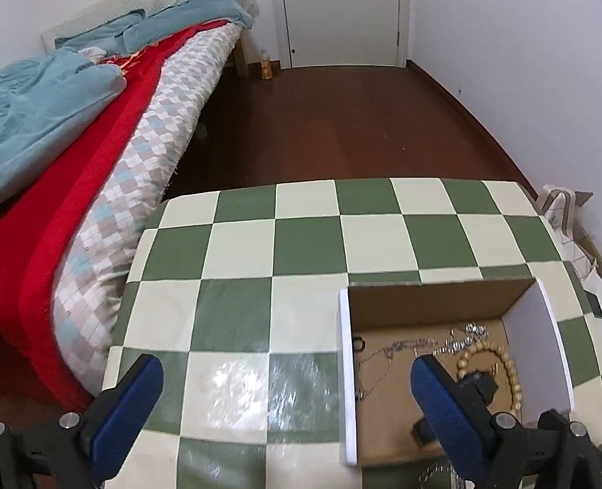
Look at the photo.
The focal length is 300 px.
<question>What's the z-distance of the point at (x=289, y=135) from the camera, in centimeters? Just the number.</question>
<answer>130.7</answer>
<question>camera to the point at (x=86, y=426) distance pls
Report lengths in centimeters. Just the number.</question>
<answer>5.4</answer>
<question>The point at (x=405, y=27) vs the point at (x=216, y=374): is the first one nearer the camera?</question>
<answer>no</answer>
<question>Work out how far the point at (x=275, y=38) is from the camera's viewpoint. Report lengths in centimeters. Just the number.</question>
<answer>174.1</answer>
